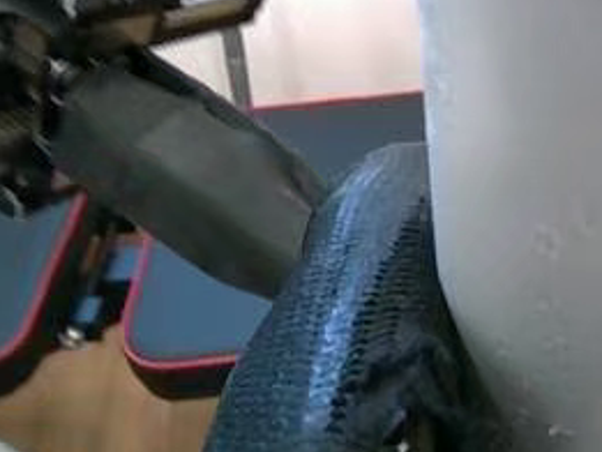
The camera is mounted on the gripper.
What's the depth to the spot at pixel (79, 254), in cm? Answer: About 71.4 centimetres
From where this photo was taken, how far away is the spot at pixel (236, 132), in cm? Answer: About 19.1 centimetres
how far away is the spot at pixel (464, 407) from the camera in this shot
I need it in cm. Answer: About 7.0 centimetres
